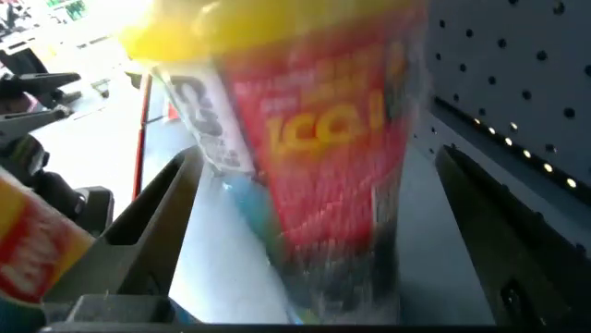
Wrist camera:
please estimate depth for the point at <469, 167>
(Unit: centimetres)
10.0 cm.
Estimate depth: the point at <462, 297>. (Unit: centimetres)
20.1 cm.
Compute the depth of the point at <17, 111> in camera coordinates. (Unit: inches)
16.2 in.
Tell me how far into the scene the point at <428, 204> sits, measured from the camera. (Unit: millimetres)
252 mm.
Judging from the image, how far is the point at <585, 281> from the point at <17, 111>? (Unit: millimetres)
569 mm.
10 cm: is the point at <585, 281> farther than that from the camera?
No.
